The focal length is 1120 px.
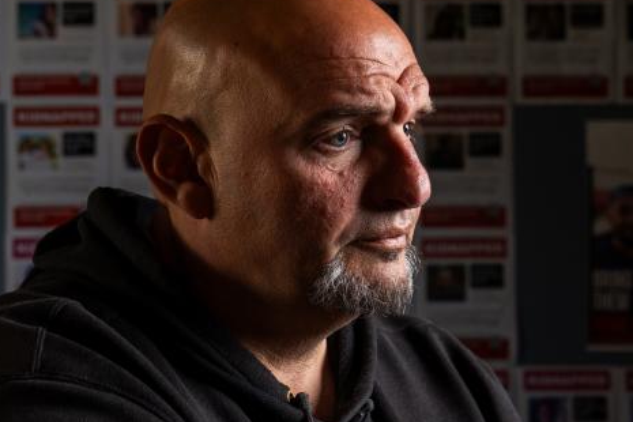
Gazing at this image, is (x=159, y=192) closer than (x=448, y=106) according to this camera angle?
Yes

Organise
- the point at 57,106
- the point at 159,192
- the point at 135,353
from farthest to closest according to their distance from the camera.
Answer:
1. the point at 57,106
2. the point at 159,192
3. the point at 135,353

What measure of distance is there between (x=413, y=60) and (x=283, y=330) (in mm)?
292

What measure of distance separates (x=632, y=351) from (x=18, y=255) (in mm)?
1219

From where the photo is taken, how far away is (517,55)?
2190 mm

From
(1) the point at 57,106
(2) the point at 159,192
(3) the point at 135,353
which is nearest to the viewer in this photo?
(3) the point at 135,353

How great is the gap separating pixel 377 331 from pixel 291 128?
317 mm

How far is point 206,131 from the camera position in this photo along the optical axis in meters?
1.08

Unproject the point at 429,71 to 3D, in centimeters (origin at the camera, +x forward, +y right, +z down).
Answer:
(219, 22, -27)

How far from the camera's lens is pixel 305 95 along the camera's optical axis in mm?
1022

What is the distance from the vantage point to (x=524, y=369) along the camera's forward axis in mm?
2204

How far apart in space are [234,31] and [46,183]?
48.0 inches

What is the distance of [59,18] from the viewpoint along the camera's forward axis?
7.18ft

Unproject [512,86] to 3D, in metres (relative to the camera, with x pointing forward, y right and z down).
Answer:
(2.19, 0.39, -0.25)

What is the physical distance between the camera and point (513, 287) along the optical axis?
2.20 meters

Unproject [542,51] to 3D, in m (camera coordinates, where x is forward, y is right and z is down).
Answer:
(2.19, 0.44, -0.32)

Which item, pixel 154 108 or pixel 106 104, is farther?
pixel 106 104

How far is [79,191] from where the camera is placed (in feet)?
7.20

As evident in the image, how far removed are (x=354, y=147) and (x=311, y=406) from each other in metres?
0.25

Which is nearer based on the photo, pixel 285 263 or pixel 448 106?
pixel 285 263

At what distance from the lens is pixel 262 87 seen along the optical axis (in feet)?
3.40

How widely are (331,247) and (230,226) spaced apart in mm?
101

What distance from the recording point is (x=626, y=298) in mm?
2205
